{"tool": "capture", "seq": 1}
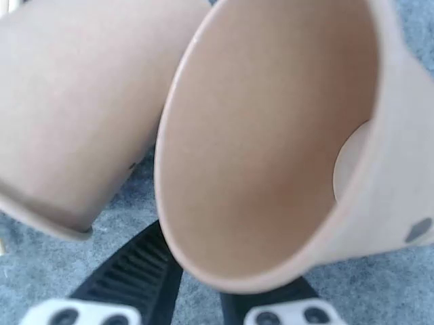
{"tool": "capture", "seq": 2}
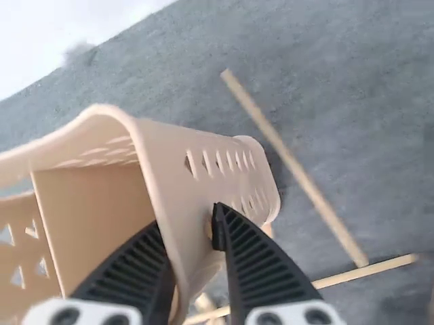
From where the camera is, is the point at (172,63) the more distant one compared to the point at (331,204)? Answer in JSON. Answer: {"estimate": true}
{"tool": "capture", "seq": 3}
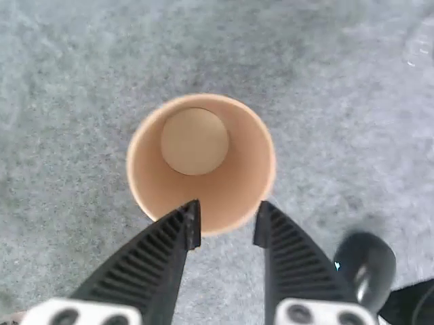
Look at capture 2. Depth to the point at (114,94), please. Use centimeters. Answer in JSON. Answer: {"estimate_cm": 31.4}
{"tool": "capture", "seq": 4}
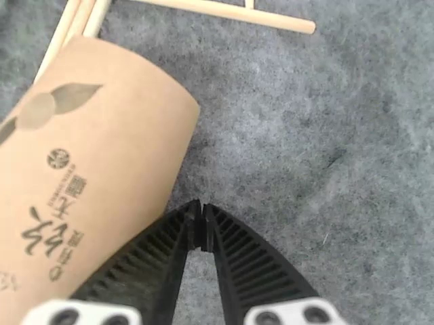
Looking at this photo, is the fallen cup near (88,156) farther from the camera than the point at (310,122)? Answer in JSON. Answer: {"estimate": false}
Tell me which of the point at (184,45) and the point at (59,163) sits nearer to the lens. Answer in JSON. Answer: {"estimate": "point at (59,163)"}
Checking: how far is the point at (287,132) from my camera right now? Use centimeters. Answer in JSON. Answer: {"estimate_cm": 15.0}
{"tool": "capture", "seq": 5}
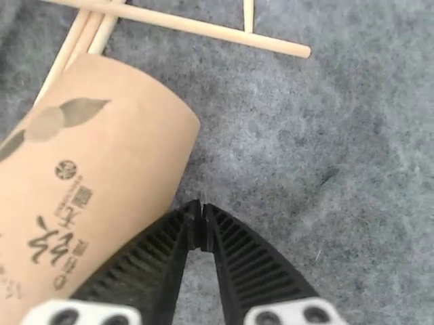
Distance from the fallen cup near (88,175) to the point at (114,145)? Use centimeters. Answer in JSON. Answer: {"estimate_cm": 1.2}
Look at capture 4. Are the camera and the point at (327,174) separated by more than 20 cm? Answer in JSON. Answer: {"estimate": false}
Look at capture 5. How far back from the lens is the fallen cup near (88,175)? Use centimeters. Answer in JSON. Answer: {"estimate_cm": 8.8}
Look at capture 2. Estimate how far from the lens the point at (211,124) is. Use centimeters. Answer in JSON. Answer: {"estimate_cm": 27.4}
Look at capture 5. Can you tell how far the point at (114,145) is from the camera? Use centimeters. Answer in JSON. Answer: {"estimate_cm": 9.3}
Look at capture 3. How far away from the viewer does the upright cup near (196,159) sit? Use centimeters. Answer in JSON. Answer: {"estimate_cm": 23.8}
